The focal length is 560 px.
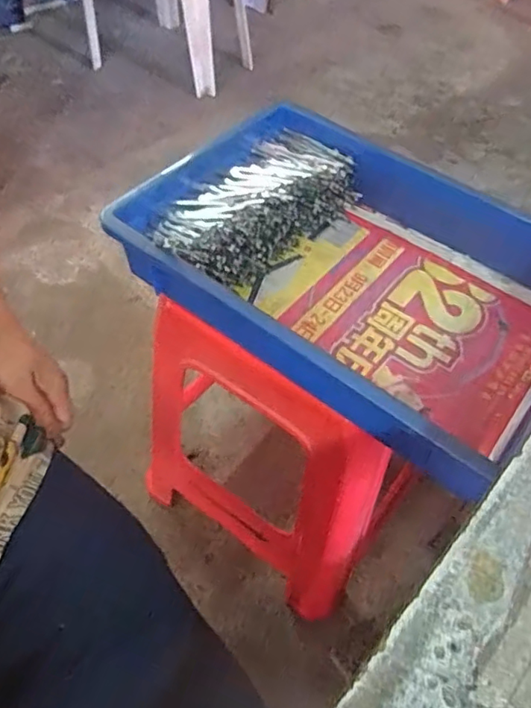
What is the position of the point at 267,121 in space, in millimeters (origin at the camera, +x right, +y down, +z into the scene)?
(2, -274, 656)

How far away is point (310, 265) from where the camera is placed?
598mm

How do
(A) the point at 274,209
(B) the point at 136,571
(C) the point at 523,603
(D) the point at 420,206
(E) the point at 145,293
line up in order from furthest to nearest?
1. (E) the point at 145,293
2. (D) the point at 420,206
3. (A) the point at 274,209
4. (B) the point at 136,571
5. (C) the point at 523,603

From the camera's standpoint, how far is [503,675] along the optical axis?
22.5 cm

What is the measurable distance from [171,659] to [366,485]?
0.30 meters

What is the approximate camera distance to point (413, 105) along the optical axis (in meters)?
1.80

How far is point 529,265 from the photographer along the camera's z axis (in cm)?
57.6

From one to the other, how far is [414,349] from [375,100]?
5.147 feet

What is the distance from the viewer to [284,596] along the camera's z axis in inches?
33.93

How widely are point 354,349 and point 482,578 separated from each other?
30.7cm

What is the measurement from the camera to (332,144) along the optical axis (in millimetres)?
634

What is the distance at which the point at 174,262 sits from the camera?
1.603 feet

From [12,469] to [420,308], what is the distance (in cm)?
40.3

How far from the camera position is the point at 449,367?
20.54 inches

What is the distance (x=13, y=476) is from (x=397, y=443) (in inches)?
11.07

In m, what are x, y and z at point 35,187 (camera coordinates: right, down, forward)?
(-0.596, -0.431, 1.447)

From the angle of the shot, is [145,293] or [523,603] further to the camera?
[145,293]

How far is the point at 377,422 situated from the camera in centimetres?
43.8

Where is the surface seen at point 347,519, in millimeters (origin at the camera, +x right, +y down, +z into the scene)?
(90, 182, 607)

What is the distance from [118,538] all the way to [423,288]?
390 mm

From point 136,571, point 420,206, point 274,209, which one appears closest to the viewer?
point 136,571

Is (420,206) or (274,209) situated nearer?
(274,209)

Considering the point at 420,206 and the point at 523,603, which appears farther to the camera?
the point at 420,206
